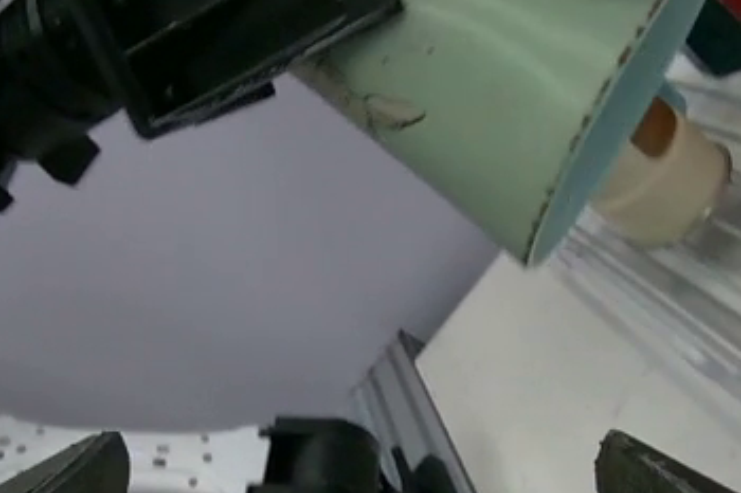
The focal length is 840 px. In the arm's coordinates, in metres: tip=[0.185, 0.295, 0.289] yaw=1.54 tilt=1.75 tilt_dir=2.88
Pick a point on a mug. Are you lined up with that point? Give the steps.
Mug: at (519, 66)
Spot straight below the gripper: below the picture
Offset right in the picture ≈ 0.056 m
Offset up in the picture ≈ 0.086 m
Picture right, in the arm's axes = (cos(yaw), sin(yaw)) = (cos(1.54), sin(1.54)) = (0.031, 1.000)
Picture up, in the arm's axes = (-sin(yaw), cos(yaw)) = (-1.000, 0.031)
Move = offset right × picture right + offset up × picture up = 0.056 × (0.031, 1.000) + 0.086 × (-1.000, 0.031) = (-0.084, 0.059) m
New position = tip + move = (0.185, 0.295) + (-0.084, 0.059) = (0.101, 0.354) m
Distance to move = √((-0.084)² + 0.059²) = 0.103 m
Lined up (within 0.02 m)? 0.103 ≥ 0.02, so no
